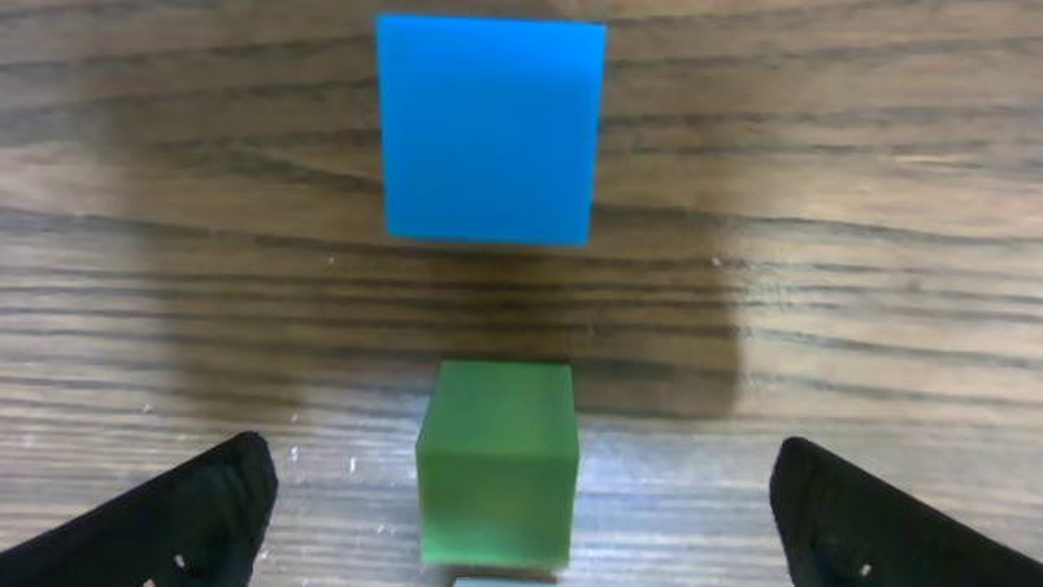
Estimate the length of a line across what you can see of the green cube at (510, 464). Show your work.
Actual size ≈ 2.6 cm
Endpoints: (417, 460), (578, 467)
Size in pixels = √((578 − 417)² + (467 − 460)²) = 161 px
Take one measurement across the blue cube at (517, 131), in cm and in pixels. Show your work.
Actual size ≈ 2.8 cm
Endpoints: (382, 125), (595, 135)
Size in pixels = √((595 − 382)² + (135 − 125)²) = 213 px
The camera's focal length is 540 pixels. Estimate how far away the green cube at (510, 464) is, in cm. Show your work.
Distance = focal length × actual size ÷ size in pixels = 540 × 2.6 ÷ 161 = 8.7 cm
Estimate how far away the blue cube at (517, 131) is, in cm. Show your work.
Distance = focal length × actual size ÷ size in pixels = 540 × 2.8 ÷ 213 = 7.1 cm
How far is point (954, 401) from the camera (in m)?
0.11
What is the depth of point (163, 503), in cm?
7.3
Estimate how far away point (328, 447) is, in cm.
11.7
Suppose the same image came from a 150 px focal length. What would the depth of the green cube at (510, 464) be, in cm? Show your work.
Distance = focal length × actual size ÷ size in pixels = 150 × 2.6 ÷ 161 = 2.4 cm
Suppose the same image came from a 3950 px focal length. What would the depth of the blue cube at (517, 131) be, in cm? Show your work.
Distance = focal length × actual size ÷ size in pixels = 3950 × 2.8 ÷ 213 = 51.9 cm
